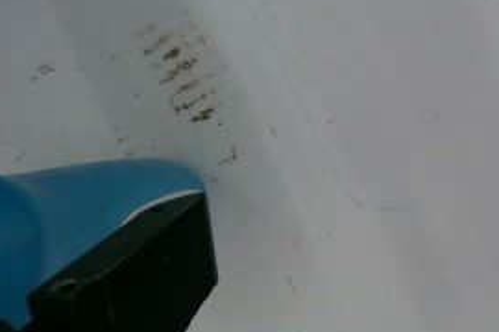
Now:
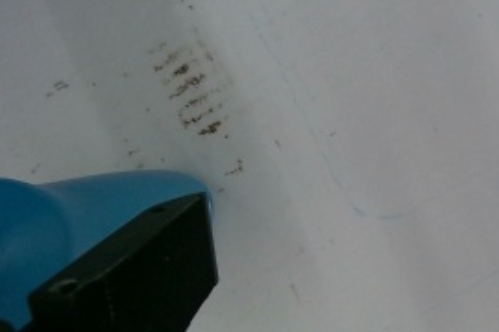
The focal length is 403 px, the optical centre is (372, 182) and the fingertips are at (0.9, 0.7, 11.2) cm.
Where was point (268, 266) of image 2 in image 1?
[264, 258]
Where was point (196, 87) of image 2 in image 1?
[188, 72]
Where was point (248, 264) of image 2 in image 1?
[243, 256]
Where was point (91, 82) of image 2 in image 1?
[77, 65]
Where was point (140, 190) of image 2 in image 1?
[129, 180]
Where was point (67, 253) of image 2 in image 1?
[37, 251]
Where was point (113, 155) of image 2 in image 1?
[102, 143]
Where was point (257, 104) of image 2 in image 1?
[252, 89]
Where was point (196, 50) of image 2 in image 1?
[188, 33]
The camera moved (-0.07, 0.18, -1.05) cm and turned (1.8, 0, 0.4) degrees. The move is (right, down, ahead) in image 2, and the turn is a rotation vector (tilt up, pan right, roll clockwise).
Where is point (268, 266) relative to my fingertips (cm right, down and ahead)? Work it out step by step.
Same point in image 1: (264, 258)
Lens distortion: small
With the camera's turn undone = (264, 258) rotated by (-1.8, 0, -0.4) degrees = (264, 272)
Parallax in y = 272 − 266 = 6 px, too small to triangulate
Depth ≈ 28.5 cm
Right of the camera = (x − centre x) × depth / focal length = (268 − 372) × 28.5 / 403 = -7.4 cm
Down from the camera = (y − centre y) × depth / focal length = (266 − 182) × 28.5 / 403 = 5.9 cm
From the fingertips = (right, down, depth) − fingertips = (-7.4, 5.9, 28.5) − (0.9, 0.7, 11.2) = (-8.3, 5.2, 17.3) cm
Between the fingers? no
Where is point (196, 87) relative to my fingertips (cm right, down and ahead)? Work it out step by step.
Same point in image 1: (188, 72)
Lens distortion: small
With the camera's turn undone = (188, 72) rotated by (-1.8, 0, -0.4) degrees = (189, 87)
Parallax in x = 189 − 196 = -7 px, too small to triangulate
Depth ≈ 27.9 cm
Right of the camera = (x − centre x) × depth / focal length = (196 − 372) × 27.9 / 403 = -12.2 cm
Down from the camera = (y − centre y) × depth / focal length = (87 − 182) × 27.9 / 403 = -6.6 cm
From the fingertips = (right, down, depth) − fingertips = (-12.2, -6.6, 27.9) − (0.9, 0.7, 11.2) = (-13.1, -7.3, 16.7) cm
Between the fingers? no
